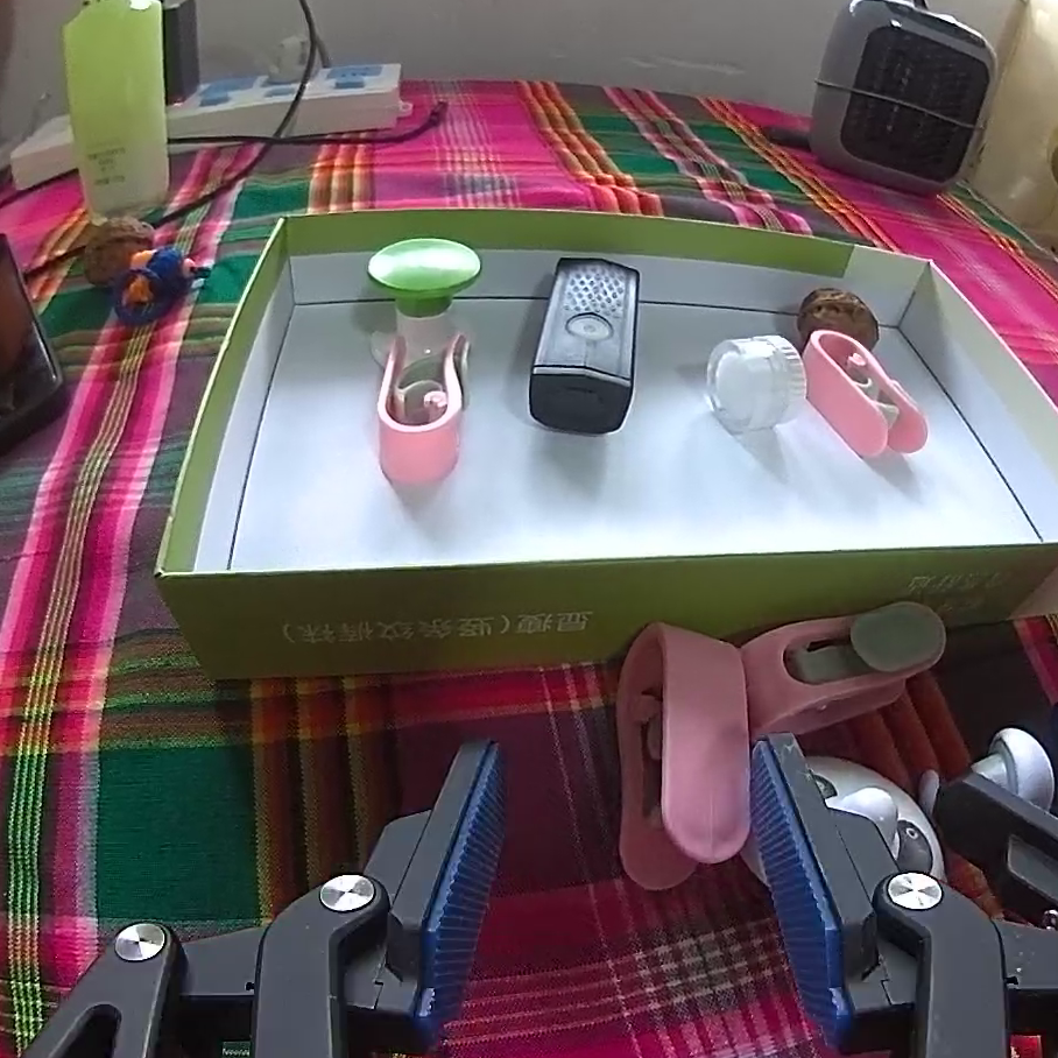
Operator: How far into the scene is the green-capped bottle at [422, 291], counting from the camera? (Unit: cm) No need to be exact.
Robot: about 18 cm
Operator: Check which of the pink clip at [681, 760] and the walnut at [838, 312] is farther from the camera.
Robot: the walnut
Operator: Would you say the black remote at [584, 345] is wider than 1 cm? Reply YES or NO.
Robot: YES
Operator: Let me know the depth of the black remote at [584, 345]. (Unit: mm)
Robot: about 187 mm
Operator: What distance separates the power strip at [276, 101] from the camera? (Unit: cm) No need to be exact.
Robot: about 30 cm
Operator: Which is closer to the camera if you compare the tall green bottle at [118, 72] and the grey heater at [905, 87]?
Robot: the tall green bottle
